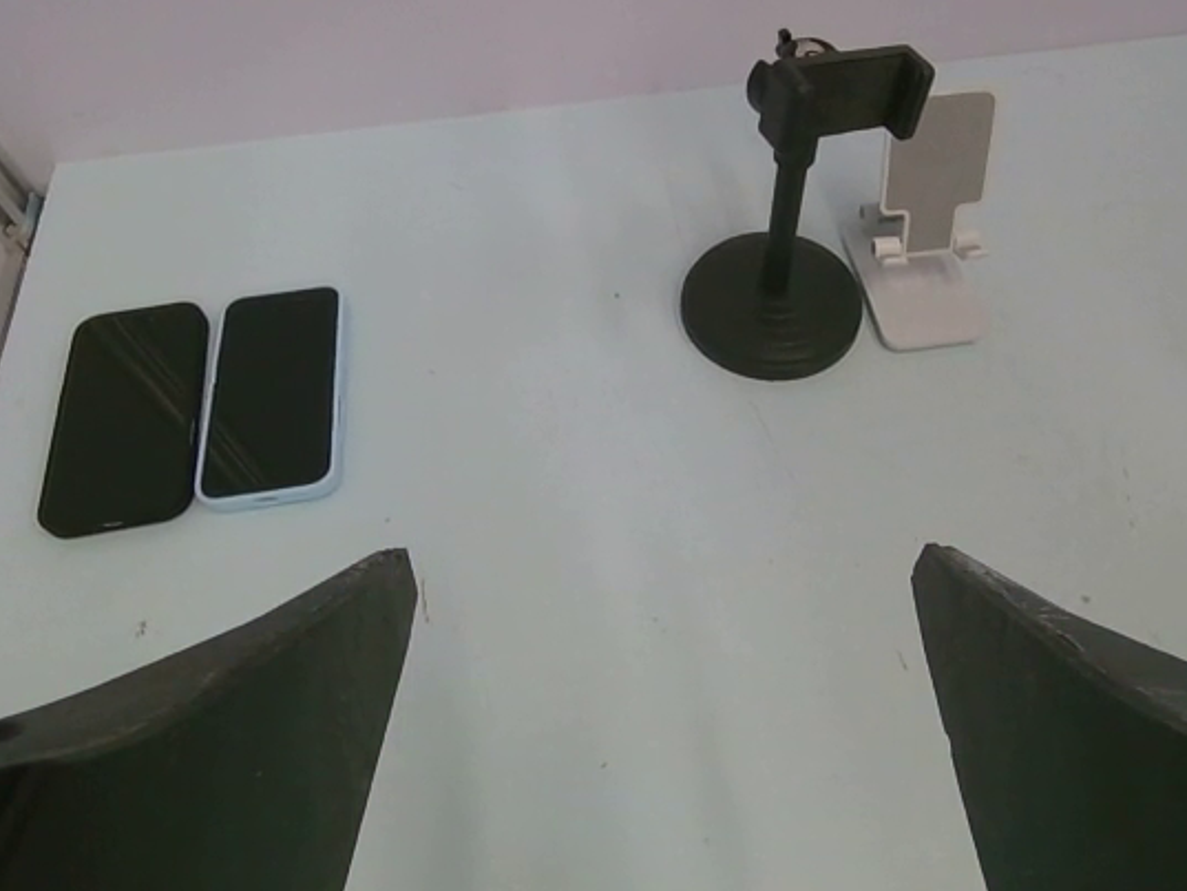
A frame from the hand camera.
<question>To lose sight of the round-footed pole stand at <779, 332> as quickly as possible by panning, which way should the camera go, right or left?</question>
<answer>left</answer>
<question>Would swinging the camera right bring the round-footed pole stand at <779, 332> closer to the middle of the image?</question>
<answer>yes</answer>
